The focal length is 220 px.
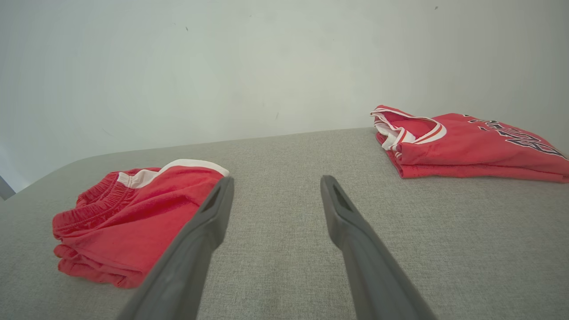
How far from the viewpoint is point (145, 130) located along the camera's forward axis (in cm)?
69.1

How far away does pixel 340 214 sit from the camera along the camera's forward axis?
86mm

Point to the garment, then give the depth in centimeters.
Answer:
(133, 214), 22.7 centimeters

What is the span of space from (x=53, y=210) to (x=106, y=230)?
22.5cm

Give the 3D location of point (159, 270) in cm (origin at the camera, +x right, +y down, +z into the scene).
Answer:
(-3.6, 2.7, 6.2)

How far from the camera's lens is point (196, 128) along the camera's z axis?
668 mm

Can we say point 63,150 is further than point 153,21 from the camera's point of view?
Yes

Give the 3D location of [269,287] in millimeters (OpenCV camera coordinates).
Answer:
(-13, 94, 184)

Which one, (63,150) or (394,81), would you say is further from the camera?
(63,150)

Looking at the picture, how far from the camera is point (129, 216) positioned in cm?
22.6

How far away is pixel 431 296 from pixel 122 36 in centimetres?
82.0

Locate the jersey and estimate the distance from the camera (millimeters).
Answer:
(466, 144), 256 millimeters

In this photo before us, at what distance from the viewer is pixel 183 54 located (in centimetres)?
56.7

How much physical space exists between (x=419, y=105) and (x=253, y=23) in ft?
1.539

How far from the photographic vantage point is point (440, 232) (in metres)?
0.201

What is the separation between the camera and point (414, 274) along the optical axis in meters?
0.175

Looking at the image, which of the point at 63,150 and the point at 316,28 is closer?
the point at 316,28

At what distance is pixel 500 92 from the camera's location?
519mm

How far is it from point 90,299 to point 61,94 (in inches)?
31.24
